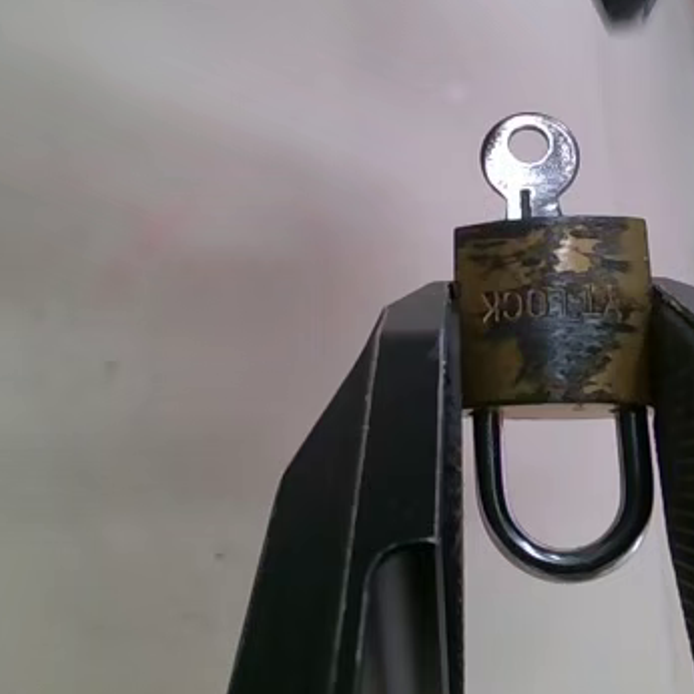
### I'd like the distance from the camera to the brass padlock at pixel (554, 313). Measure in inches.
3.5 inches

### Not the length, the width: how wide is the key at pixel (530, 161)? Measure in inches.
0.5 inches

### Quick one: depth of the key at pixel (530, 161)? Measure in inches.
3.9 inches

